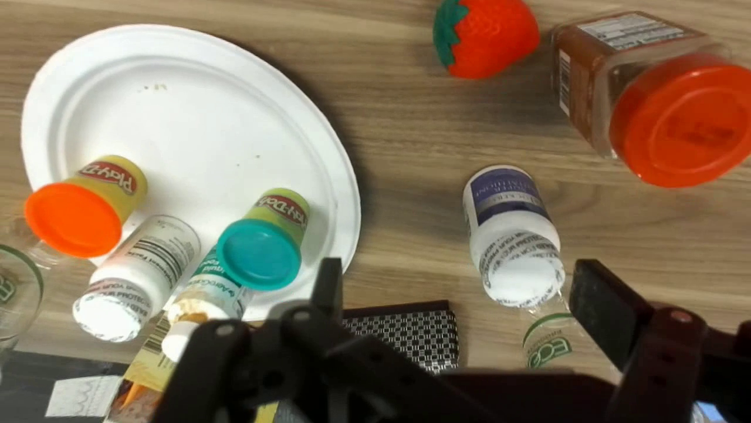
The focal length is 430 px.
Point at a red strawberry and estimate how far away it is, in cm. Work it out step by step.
Pixel: (496, 39)
Endpoints: (433, 39), (539, 39)
Apparent size = 539 - 433 = 106 px
Physical size ~ 5.0 cm
Distance from the camera = focal length * physical size / apparent size = 430 * 5.0 / 106 = 20.3 cm
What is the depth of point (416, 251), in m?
0.316
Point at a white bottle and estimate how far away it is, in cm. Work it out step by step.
Pixel: (150, 252)
Endpoints: (92, 335), (181, 221)
Apparent size = sqrt((181 - 92)**2 + (335 - 221)**2) = 145 px
Physical size ~ 9.1 cm
Distance from the camera = focal length * physical size / apparent size = 430 * 9.1 / 145 = 27.0 cm
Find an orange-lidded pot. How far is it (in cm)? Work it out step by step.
Pixel: (74, 220)
Endpoints: (73, 175), (111, 250)
Apparent size = sqrt((111 - 73)**2 + (250 - 175)**2) = 84 px
Physical size ~ 4.9 cm
Distance from the camera = focal length * physical size / apparent size = 430 * 4.9 / 84 = 25.1 cm
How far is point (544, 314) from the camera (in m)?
0.291
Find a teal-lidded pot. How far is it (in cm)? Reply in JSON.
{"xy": [259, 252], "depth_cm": 25.9}
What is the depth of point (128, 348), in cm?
41.2
